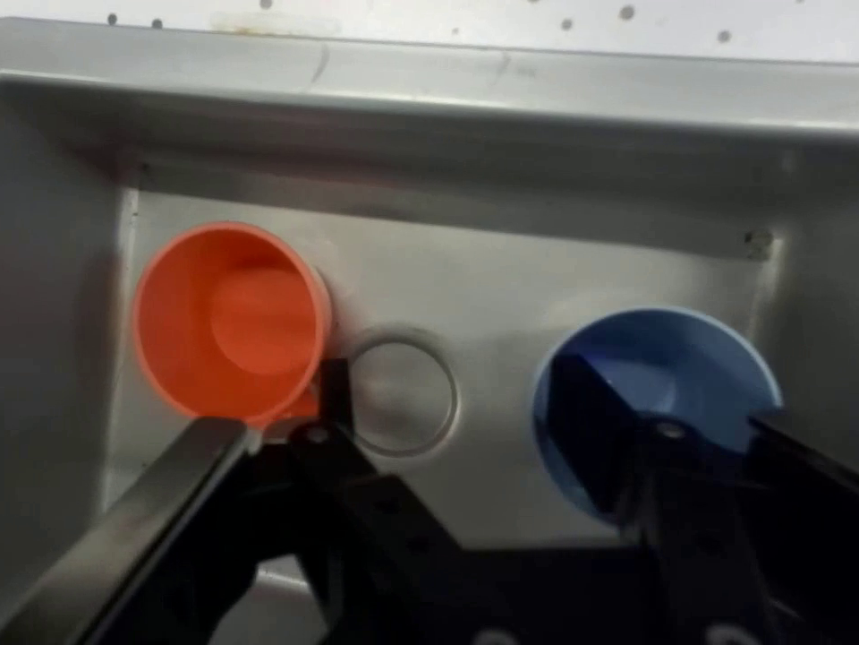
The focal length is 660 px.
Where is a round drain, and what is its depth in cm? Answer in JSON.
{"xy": [402, 377], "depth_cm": 22.4}
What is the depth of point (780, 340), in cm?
18.4
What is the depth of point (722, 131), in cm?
13.3
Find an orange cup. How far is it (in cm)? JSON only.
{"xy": [230, 301], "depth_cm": 22.9}
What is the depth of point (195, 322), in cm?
22.2
